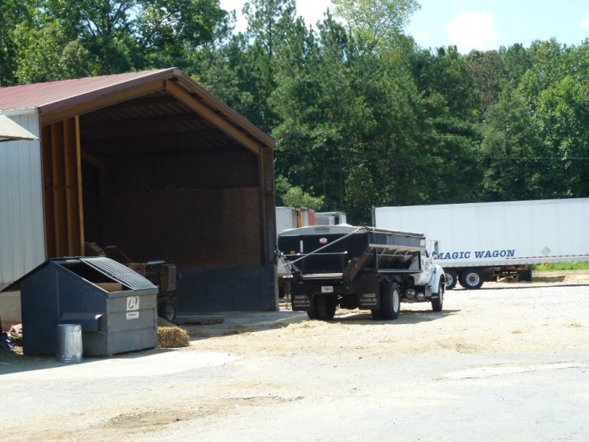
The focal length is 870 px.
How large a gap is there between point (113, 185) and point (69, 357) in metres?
15.9

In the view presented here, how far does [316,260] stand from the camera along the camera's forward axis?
21.3 meters

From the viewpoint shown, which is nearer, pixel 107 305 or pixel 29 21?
pixel 107 305

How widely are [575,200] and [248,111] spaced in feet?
81.7

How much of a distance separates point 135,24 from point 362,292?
149 feet

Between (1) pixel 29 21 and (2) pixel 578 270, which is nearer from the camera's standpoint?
(2) pixel 578 270

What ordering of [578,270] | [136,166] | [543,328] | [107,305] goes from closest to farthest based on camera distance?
1. [107,305]
2. [543,328]
3. [136,166]
4. [578,270]

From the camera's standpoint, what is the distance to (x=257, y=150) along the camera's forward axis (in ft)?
91.8

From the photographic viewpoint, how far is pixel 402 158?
54812mm

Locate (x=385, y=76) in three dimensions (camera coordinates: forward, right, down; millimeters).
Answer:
(54750, 5757, -9151)

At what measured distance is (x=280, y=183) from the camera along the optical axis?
167ft

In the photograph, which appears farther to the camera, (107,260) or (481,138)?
(481,138)

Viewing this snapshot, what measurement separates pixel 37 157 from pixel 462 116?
49019 millimetres

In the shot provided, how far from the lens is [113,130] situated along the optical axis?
2806 centimetres

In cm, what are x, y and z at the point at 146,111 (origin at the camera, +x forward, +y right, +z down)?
(2614, -445, -329)

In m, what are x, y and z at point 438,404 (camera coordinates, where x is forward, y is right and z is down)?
(9.44, 1.56, 2.00)

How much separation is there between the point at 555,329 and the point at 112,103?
1126 cm

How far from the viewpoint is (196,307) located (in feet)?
94.8

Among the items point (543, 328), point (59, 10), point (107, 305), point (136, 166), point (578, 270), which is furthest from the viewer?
point (59, 10)

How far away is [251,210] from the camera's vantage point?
28562 millimetres

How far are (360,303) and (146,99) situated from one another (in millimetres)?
8683

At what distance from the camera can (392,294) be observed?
70.9 feet

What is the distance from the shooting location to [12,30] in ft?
198
